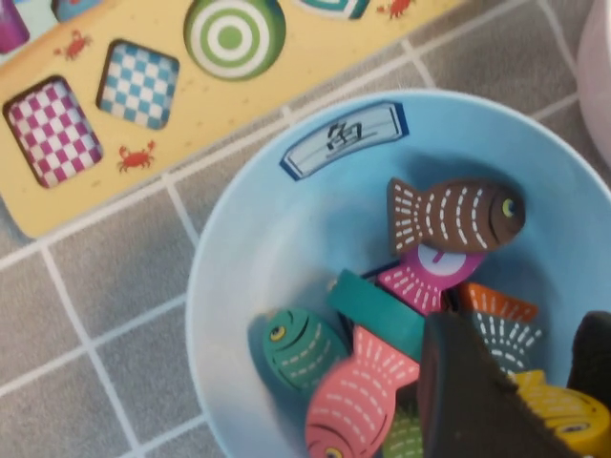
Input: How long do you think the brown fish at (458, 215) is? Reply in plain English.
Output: I make the brown fish at (458, 215) about 4.0 cm.
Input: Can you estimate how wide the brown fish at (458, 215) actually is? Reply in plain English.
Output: That'd be about 2.2 cm.
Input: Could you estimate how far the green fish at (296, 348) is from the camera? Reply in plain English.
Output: The green fish at (296, 348) sits about 17.9 cm away.
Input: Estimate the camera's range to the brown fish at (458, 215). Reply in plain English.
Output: Looks like 17.1 cm.
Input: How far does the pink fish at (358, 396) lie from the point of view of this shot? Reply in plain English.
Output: 16.6 cm, roughly.
